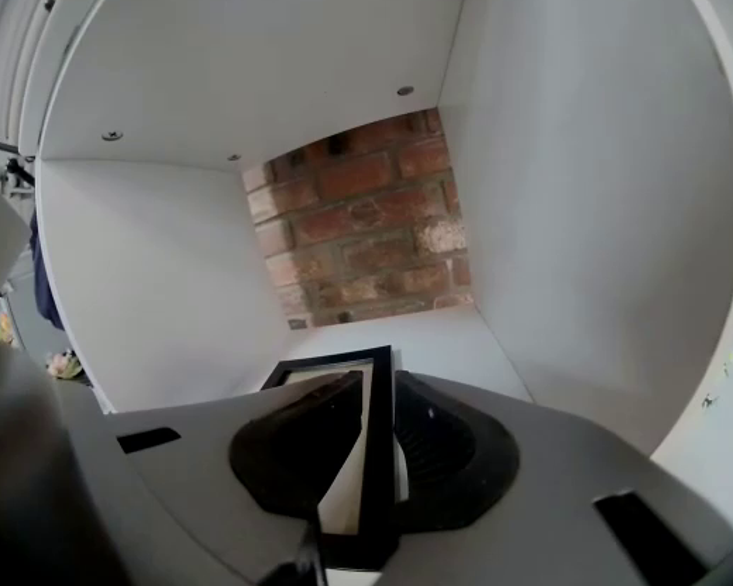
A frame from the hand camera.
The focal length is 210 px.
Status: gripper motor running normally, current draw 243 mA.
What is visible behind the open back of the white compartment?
A brick wall is visible behind the white compartment.
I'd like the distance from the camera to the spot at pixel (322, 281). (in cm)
Approx. 35.6 cm
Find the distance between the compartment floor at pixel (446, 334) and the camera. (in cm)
Approx. 20.7 cm
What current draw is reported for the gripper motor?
The reported current draw of the gripper motor is 243 mA.
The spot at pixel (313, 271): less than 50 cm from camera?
Yes
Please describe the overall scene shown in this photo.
The photo looks into a white shelf compartment with a reddish brick wall visible at the back. A gripper with dark jaws is in the foreground, and a black-edged rectangular frame is positioned between them. Parts of the surrounding room can be seen at the left edge.
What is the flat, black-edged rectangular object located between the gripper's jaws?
A black frame
